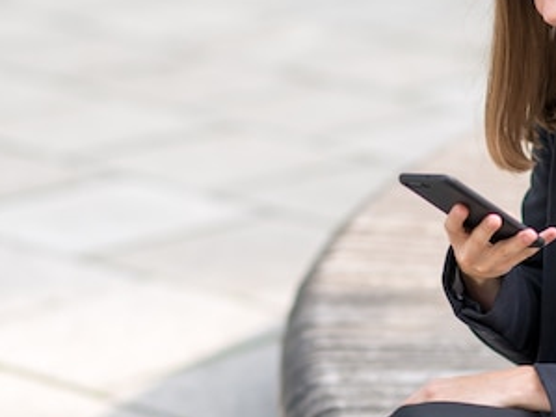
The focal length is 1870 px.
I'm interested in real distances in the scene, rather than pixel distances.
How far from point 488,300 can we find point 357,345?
833 mm

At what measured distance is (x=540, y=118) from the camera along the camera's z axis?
2766 mm

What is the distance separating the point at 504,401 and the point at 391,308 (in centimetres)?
137

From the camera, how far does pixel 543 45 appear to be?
2.76 metres

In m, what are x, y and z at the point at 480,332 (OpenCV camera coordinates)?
(0.30, 0.18, 2.79)

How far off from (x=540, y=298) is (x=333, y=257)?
1296 mm

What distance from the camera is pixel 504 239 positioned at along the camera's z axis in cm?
258

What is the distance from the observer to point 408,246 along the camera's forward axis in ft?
13.9

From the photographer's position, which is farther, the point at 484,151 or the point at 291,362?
the point at 484,151

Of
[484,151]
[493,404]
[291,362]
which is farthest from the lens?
[484,151]

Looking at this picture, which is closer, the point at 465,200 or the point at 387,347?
the point at 465,200

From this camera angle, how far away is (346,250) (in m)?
4.17

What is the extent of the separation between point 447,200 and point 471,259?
0.10 metres

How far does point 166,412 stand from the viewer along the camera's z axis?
4415mm

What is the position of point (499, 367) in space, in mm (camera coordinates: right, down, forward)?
(426, 306, 3601)

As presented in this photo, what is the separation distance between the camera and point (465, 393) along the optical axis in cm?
247

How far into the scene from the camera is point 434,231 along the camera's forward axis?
4363 mm

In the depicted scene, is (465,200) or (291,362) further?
(291,362)

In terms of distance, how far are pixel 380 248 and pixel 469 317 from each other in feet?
4.78

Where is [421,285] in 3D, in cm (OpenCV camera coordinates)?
(31, 17, 400)

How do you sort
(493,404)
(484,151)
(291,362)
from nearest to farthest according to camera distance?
(493,404)
(291,362)
(484,151)

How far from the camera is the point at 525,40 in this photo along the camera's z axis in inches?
108

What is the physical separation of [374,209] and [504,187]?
1.08 feet
